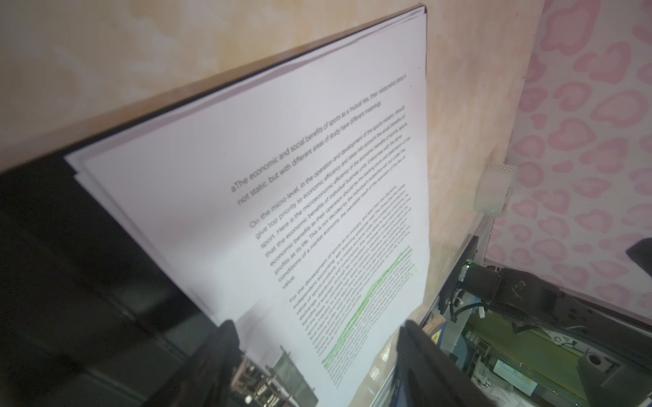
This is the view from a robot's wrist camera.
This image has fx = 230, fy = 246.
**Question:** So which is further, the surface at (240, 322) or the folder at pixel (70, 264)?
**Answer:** The surface at (240, 322)

